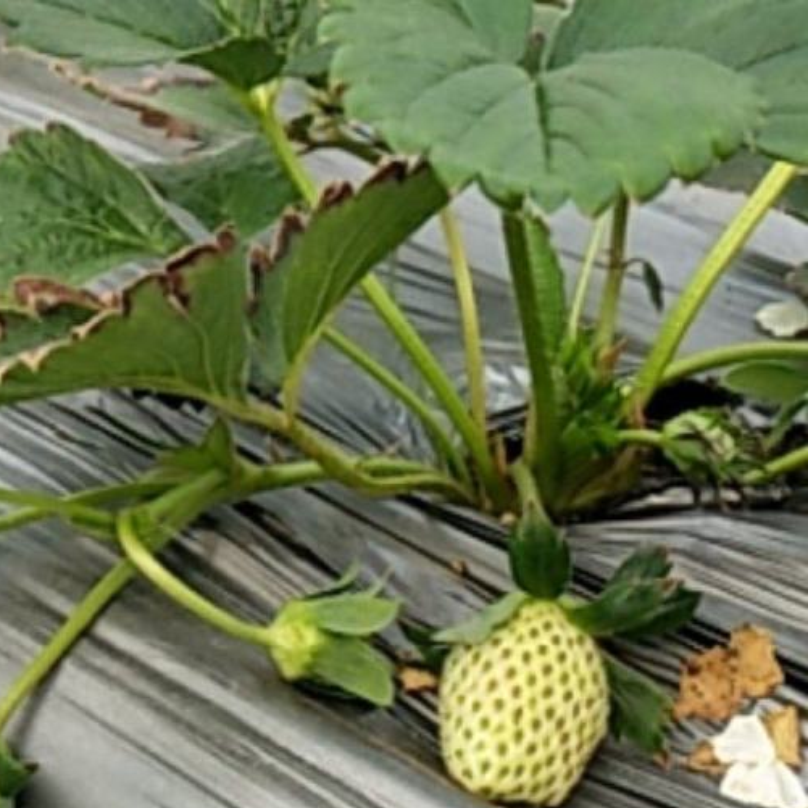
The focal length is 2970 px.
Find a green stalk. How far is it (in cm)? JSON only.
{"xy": [378, 294], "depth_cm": 42.4}
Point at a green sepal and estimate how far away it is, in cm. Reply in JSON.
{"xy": [637, 600], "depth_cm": 39.6}
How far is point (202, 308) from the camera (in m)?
0.37
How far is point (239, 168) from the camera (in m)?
0.42
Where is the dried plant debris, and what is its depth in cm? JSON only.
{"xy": [729, 676], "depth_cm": 40.9}
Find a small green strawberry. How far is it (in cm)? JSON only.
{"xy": [550, 673], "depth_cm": 38.8}
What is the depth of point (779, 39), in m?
0.35
